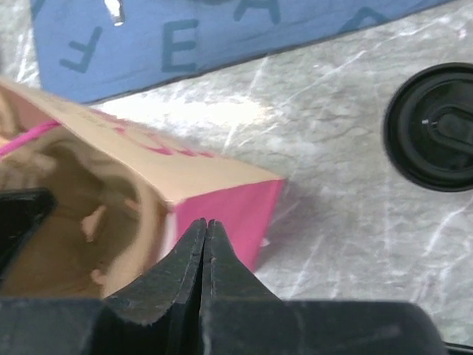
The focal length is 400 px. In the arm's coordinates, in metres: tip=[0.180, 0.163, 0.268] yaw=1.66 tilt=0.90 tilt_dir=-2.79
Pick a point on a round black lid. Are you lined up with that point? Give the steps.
Round black lid: pixel (453, 120)
Spot straight below the gripper: (299, 196)
Gap right in the image ≈ 0.116 m
Gap up in the image ≈ 0.059 m
Image right, in the arm's axes = (cos(yaw), sin(yaw)) = (cos(1.66), sin(1.66)) = (-0.089, 0.996)
Image up, in the arm's axes = (-sin(yaw), cos(yaw)) = (-0.996, -0.089)
Move = gap right × image right + gap up × image up = 0.116 × (-0.089, 0.996) + 0.059 × (-0.996, -0.089) = (-0.069, 0.110) m
Goal = tip + move = (0.180, 0.163) + (-0.069, 0.110) = (0.111, 0.273) m
Length of the move = √((-0.069)² + 0.110²) = 0.130 m
Lined up (within 0.02 m)? 0.130 ≥ 0.02, so no
